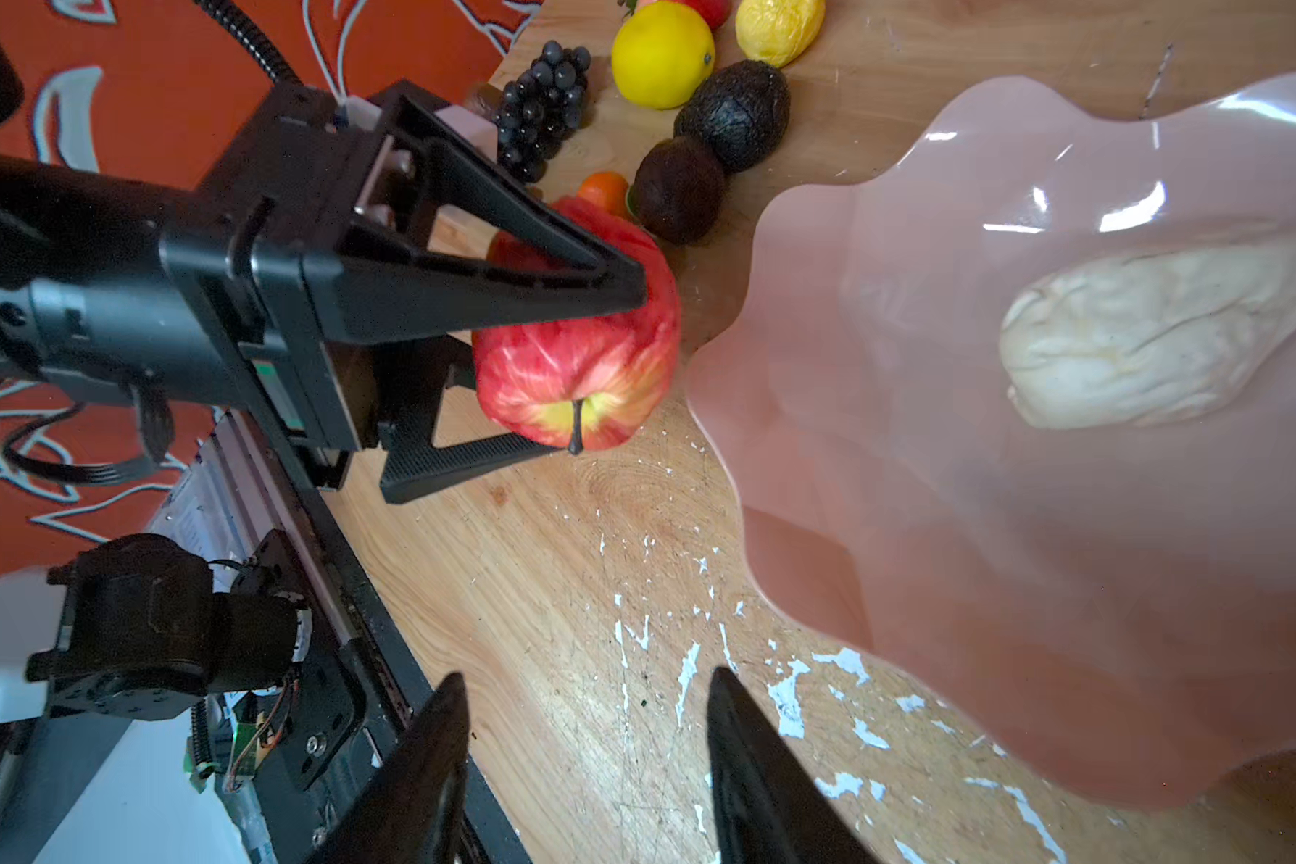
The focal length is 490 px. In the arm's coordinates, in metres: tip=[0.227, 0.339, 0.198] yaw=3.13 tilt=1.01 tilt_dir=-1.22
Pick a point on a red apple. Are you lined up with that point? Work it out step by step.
Red apple: pixel (580, 355)
Going straight down, the gripper lands at: (769, 671)
Offset right in the image ≈ -0.005 m
Offset up in the image ≈ 0.077 m
Image right, in the arm's axes = (cos(yaw), sin(yaw)) = (cos(3.13), sin(3.13)) = (-1.000, 0.012)
Image up, in the arm's axes = (-sin(yaw), cos(yaw)) = (-0.012, -1.000)
Move = offset right × image right + offset up × image up = -0.005 × (-1.000, 0.012) + 0.077 × (-0.012, -1.000) = (0.004, -0.077) m
Goal = tip + move = (0.227, 0.339) + (0.004, -0.077) = (0.231, 0.262) m
Distance to move = √(0.004² + (-0.077)²) = 0.077 m
Lined up (within 0.02 m)? 0.077 ≥ 0.02, so no
